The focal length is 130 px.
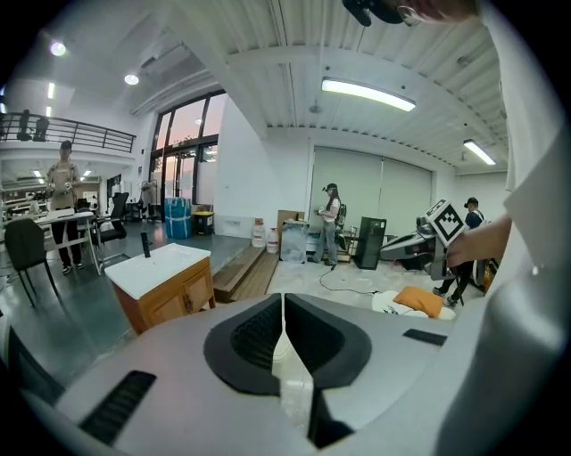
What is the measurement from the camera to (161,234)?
104.25 inches

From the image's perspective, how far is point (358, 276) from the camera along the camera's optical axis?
2.217 metres

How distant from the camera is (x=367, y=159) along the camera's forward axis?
275.8cm

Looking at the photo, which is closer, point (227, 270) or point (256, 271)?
point (227, 270)

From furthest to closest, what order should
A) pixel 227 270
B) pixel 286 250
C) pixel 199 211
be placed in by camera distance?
pixel 199 211 > pixel 286 250 > pixel 227 270

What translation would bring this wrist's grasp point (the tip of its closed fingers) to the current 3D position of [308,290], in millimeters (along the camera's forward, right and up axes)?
(1666, 336, -807)

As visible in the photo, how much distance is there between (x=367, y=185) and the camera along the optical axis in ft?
9.373

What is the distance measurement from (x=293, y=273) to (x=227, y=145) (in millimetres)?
3352

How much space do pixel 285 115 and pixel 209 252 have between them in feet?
9.179

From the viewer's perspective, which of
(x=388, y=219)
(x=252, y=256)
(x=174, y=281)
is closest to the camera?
(x=174, y=281)

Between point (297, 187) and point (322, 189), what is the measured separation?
592 mm

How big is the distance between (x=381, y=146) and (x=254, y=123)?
9.516 feet

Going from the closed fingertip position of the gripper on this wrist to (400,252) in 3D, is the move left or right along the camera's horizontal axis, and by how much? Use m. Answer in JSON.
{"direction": "right", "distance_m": 0.239}

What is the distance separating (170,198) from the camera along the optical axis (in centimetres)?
234.0

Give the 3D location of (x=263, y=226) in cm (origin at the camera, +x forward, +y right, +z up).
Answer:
(282.8, -42.3, 5.9)

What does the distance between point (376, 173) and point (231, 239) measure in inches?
149.25

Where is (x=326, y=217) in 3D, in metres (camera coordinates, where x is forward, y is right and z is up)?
(2.500, 0.826, 0.224)

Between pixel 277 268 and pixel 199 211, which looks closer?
pixel 277 268

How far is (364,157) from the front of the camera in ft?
9.042

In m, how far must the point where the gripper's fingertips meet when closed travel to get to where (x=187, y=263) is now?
0.896

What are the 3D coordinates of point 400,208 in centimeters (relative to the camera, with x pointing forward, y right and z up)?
(282.3, 299.5, 53.3)

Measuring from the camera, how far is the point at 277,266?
95.65 inches

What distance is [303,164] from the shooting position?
2826 millimetres

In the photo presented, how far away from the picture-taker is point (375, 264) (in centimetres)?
245.9

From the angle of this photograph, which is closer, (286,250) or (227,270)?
(227,270)

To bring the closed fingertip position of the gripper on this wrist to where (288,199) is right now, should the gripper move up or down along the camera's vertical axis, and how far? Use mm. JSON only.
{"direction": "up", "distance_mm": 741}

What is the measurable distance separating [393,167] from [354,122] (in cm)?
158.7
